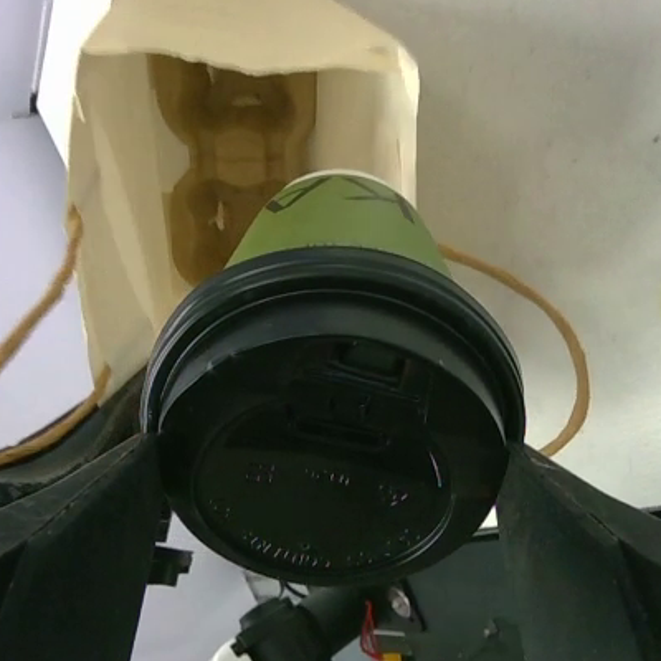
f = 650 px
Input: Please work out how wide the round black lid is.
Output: around 81 mm
